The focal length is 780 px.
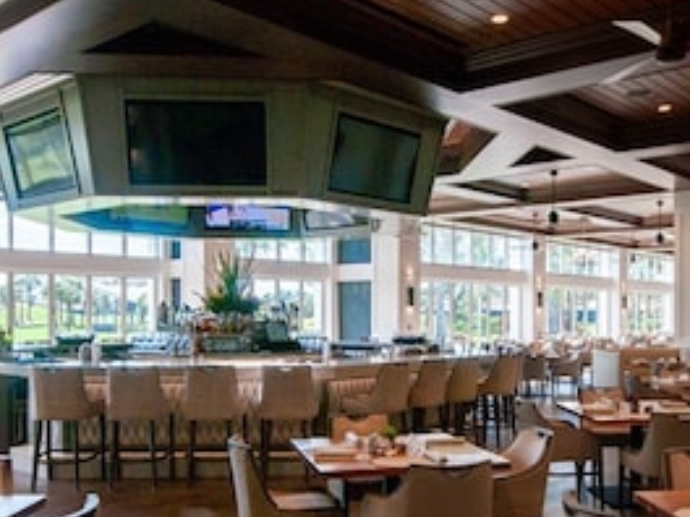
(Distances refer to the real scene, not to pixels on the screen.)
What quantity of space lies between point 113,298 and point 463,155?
8.87m

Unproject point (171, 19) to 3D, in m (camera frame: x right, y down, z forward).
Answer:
(-1.22, -1.66, 5.79)

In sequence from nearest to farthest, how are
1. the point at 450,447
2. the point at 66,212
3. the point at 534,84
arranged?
the point at 450,447, the point at 534,84, the point at 66,212

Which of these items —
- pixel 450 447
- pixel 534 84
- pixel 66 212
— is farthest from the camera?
pixel 66 212

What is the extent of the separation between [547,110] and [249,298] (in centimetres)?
425

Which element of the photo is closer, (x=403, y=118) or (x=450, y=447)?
(x=450, y=447)

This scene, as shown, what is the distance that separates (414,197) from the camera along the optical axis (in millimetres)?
8434

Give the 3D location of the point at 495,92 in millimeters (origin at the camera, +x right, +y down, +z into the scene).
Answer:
(1400, -1500, 7393)

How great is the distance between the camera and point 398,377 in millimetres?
7748

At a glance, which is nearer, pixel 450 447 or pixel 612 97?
pixel 450 447

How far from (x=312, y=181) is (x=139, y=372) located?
91.7 inches

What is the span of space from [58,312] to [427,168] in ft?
32.9

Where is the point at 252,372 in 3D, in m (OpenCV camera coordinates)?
(-0.90, 1.13, 7.54)

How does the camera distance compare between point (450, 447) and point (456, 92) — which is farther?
point (456, 92)

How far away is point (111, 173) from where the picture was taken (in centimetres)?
709

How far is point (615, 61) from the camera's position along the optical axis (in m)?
6.46

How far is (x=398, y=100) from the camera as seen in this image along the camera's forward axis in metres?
7.77

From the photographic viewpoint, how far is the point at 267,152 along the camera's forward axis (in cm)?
716

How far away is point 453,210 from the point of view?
15.5m

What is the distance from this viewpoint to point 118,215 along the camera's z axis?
10651 mm

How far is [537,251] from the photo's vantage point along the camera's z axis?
21.7m

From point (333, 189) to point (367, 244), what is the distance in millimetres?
10306

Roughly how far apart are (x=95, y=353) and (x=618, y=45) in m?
6.31
